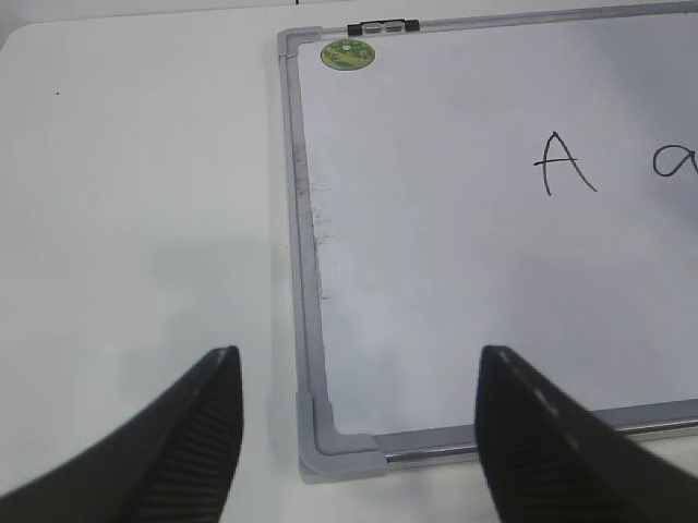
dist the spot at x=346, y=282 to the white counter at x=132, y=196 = 19.0 centimeters
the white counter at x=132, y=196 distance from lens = 42.5 centimeters
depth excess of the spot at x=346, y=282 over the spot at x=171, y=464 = 28.5 centimeters
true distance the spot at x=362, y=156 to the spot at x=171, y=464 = 37.9 centimeters
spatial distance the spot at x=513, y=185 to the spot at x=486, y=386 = 33.2 centimeters
